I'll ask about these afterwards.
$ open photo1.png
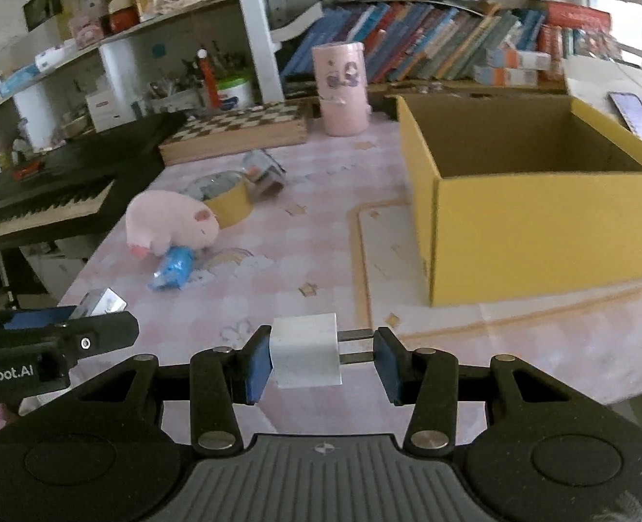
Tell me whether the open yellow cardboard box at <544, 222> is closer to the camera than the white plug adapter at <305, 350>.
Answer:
nope
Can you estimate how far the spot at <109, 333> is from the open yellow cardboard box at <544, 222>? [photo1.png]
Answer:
281mm
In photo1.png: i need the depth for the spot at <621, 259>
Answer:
243mm
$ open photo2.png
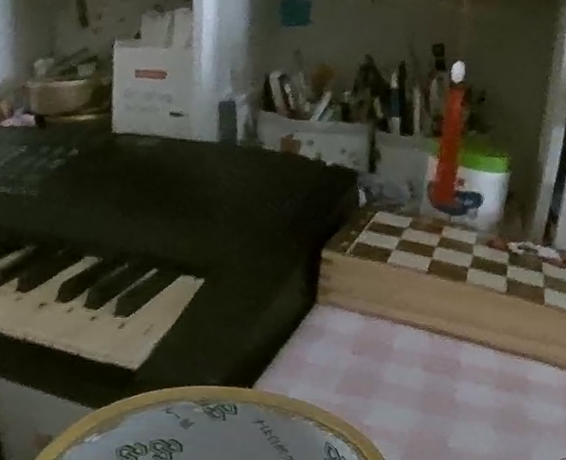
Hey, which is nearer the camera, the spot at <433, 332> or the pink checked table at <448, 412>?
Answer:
the pink checked table at <448, 412>
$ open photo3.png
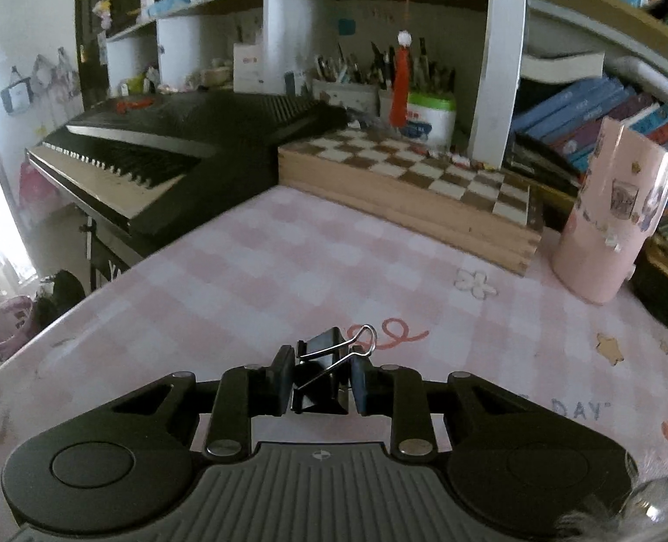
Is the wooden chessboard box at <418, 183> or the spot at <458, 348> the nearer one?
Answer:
the spot at <458, 348>
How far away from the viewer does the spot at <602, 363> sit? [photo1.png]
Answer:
216mm
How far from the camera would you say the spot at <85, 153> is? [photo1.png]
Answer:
730mm
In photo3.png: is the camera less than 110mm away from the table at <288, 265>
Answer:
nope
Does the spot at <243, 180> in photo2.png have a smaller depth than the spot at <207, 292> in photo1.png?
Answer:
nope
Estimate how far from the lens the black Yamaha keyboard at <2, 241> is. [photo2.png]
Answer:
554mm
